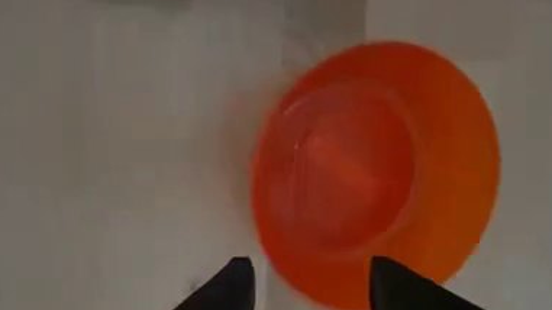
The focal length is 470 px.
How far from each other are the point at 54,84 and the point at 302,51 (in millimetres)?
113

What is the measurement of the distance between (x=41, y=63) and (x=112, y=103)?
0.032 metres

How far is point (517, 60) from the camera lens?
27.2 centimetres

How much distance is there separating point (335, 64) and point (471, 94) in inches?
2.49

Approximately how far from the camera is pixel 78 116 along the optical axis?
20.6 cm

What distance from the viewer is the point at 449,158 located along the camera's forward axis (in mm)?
239

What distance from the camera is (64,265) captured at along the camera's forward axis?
0.212 metres

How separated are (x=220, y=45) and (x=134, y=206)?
85 mm

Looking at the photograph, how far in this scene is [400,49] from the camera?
8.39 inches

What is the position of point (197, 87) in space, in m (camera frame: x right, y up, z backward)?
(-0.036, 0.031, -0.220)

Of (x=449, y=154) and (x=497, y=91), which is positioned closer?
(x=449, y=154)

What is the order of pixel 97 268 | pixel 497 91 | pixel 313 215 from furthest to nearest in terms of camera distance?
pixel 497 91 → pixel 313 215 → pixel 97 268

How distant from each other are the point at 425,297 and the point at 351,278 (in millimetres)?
160

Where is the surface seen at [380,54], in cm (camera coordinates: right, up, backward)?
(4.7, 4.5, -21.6)

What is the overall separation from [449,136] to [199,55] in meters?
0.128

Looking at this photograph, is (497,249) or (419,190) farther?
(497,249)

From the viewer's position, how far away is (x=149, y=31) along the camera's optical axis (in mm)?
211

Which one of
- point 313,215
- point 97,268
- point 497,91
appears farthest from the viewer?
point 497,91

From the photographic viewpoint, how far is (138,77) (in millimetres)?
212

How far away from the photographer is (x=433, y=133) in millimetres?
241

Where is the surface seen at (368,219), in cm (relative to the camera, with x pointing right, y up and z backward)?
(5.0, -3.5, -25.1)

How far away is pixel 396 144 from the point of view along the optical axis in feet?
0.818

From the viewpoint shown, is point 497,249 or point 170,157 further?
point 497,249
